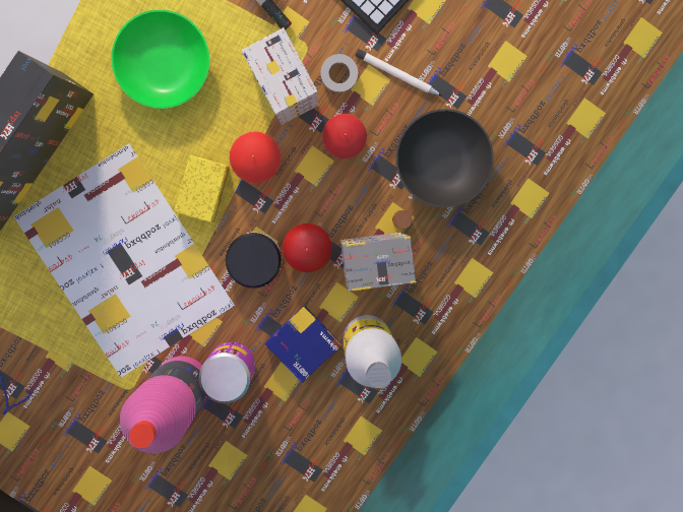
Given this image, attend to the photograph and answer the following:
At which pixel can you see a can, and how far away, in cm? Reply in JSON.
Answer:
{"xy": [253, 259], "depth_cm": 135.4}

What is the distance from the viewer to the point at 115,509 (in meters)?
1.408

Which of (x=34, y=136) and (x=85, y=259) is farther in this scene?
(x=85, y=259)

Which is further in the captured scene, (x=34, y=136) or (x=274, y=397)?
(x=274, y=397)

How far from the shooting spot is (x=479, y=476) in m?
2.175

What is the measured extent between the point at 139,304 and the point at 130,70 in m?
0.357

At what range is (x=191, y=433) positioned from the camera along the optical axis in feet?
4.603

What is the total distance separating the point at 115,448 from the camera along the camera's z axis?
1402 mm

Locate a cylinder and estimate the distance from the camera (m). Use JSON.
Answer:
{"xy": [401, 219], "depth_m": 1.369}

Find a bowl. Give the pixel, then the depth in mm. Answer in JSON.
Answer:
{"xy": [160, 59], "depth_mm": 1363}

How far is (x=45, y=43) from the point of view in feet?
6.862

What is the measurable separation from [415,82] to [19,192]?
61.9cm

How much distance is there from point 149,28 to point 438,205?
51.1 centimetres

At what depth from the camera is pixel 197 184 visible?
134.6 cm

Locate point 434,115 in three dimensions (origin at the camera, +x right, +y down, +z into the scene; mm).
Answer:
(141, -213, 1347)

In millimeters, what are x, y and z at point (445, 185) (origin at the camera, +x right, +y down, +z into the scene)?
(162, -110, 1383)

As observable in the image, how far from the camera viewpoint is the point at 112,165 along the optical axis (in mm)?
1375

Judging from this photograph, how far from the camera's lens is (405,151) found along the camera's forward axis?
1.361 m

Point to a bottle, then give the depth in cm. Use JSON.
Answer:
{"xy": [371, 352], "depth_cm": 116.9}

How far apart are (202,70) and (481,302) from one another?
558 mm
